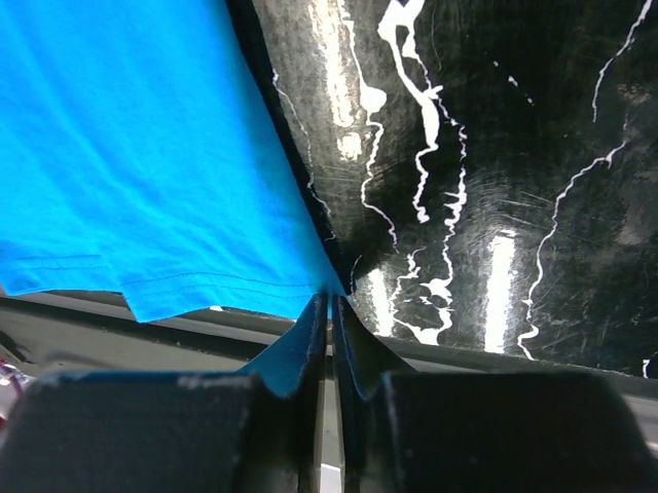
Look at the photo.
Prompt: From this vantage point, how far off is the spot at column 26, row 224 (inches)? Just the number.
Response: 7.7

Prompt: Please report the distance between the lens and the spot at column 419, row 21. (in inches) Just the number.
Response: 3.4

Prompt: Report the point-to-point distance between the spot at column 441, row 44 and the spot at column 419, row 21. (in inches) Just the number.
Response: 0.3

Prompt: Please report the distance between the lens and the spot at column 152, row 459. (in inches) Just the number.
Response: 1.2

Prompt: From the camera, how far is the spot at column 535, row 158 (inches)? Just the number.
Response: 3.9

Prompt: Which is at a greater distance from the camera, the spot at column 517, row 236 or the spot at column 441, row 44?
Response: spot at column 517, row 236

